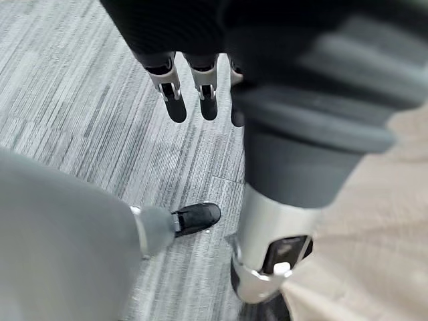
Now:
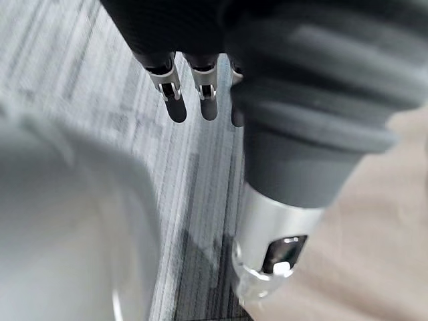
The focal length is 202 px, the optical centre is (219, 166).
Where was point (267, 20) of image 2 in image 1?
on the gripper
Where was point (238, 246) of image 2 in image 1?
on the gripper
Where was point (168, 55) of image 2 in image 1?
on the gripper
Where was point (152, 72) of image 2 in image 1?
on the gripper
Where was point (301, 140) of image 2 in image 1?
on the gripper
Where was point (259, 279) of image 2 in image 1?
on the gripper
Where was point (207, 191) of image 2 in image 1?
hidden
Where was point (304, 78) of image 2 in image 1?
on the gripper
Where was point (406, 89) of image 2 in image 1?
on the gripper
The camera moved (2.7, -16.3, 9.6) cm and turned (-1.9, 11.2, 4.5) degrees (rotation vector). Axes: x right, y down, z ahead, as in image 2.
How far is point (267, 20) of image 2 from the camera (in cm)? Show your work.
In image 1: it moves with the camera, so can't triangulate
Depth ≈ 4.8 cm
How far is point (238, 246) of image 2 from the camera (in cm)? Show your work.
In image 1: it moves with the camera, so can't triangulate
Depth ≈ 8.5 cm
